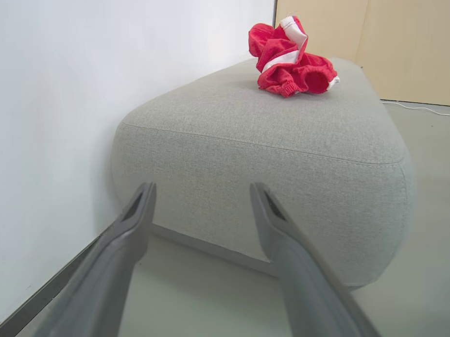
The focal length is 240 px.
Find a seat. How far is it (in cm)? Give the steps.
Location: (261, 132)
Edge pixels: (126, 115), (414, 192)
Span in the image = sqrt((414 - 126)**2 + (192 - 115)**2) = 298 px
Real span ~ 49.9 cm
Depth = focal length * real span / span in the image = 240 * 49.9 / 298 = 40.2 cm
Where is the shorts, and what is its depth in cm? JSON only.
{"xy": [290, 60], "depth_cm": 45.2}
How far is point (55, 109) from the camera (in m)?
0.424
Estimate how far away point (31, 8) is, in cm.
35.2
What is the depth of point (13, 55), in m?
0.347
